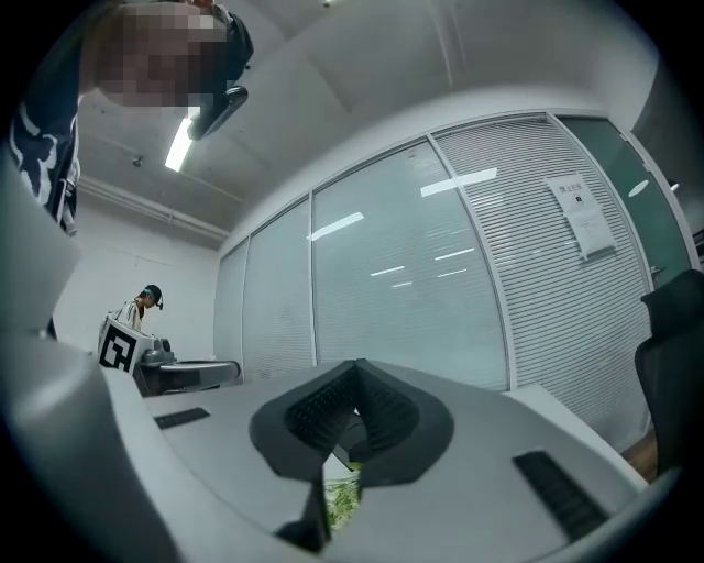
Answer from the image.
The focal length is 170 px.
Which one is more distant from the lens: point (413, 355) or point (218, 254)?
Between point (218, 254) and point (413, 355), the one that lies farther from the camera is point (218, 254).
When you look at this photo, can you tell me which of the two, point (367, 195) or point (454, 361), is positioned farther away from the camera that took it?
Measured from the camera, the farther of point (367, 195) and point (454, 361) is point (367, 195).
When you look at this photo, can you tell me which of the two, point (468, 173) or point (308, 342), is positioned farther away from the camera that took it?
Of point (468, 173) and point (308, 342), the one farther from the camera is point (308, 342).
